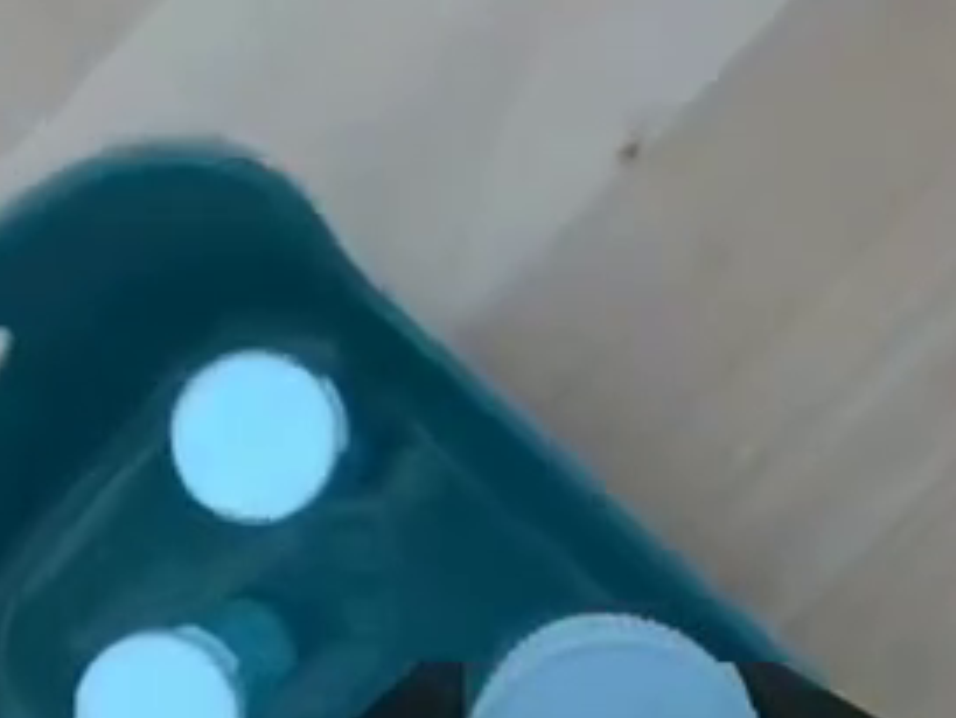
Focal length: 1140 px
Operator: What does the round white cap at <257, 425> measure across, in centimetres? Digits only.
Robot: 2.6
